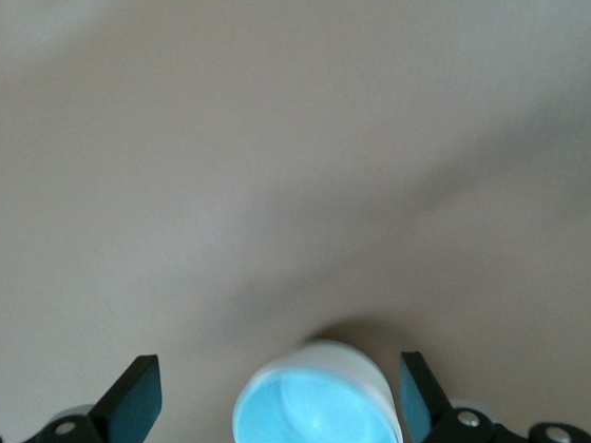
distance camera the desk at pixel <283, 115>
[inches] No need to be exact. Answer: About 11 inches
Does pixel <544, 87> appear closer to the camera than the blue bowl at pixel <316, 421> in this picture? Return a boolean. Answer: True
Tell me the depth offset from the white bowl at pixel <322, 355> to pixel <96, 327>. [inches] No need to be exact. Answer: About 3 inches
